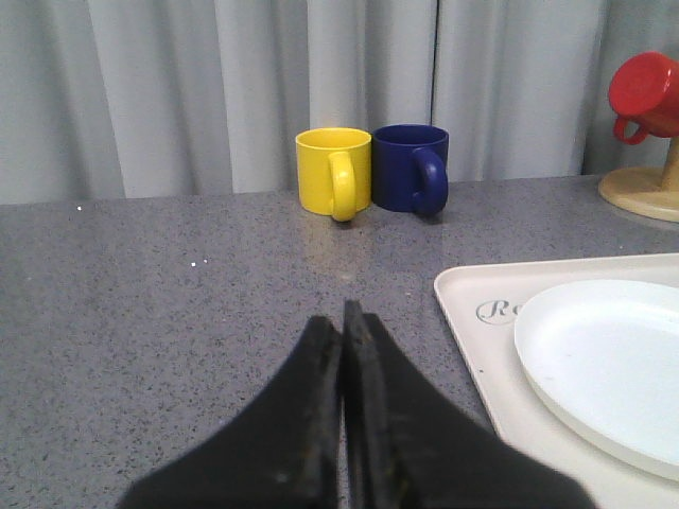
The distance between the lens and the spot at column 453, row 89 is 62.6cm.
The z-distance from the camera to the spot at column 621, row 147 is 69.4cm.
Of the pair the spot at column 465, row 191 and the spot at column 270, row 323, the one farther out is the spot at column 465, row 191.
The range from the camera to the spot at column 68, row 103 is 65.3cm.
